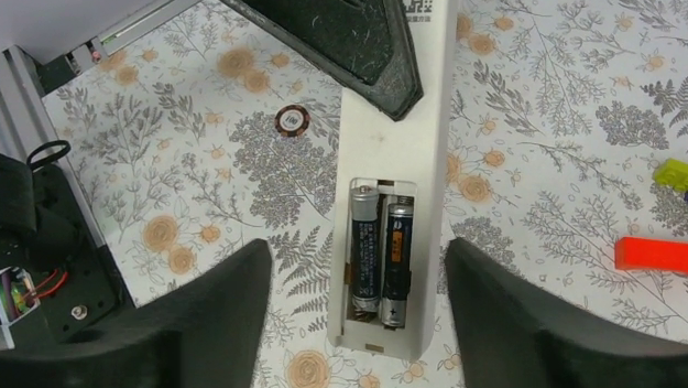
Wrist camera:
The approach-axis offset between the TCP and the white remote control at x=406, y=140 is 3.1 centimetres.
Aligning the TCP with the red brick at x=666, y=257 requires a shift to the right.
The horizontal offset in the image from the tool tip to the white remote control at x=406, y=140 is 1.6 centimetres right.
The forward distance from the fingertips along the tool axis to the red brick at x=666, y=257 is 13.6 centimetres.
